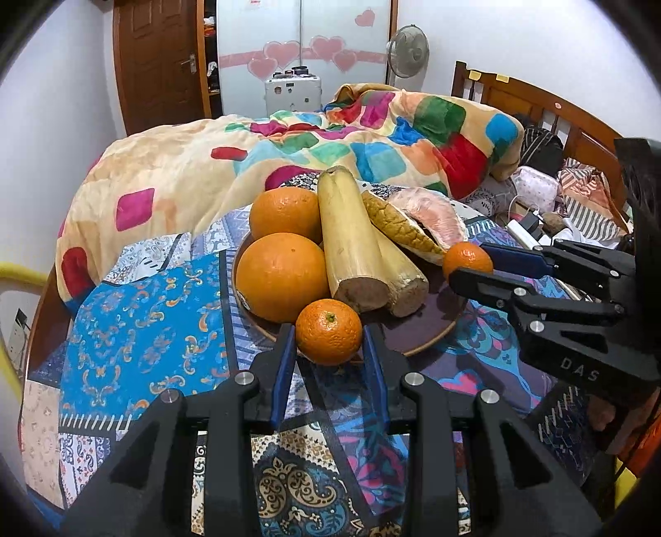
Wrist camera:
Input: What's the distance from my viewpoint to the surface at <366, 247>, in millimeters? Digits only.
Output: 142
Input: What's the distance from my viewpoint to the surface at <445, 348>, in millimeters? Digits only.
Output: 158
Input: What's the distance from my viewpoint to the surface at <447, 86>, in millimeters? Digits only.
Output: 1262
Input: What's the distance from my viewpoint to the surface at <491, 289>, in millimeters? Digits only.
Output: 118
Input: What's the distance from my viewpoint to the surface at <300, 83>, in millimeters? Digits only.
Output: 1267
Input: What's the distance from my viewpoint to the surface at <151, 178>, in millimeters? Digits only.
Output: 401
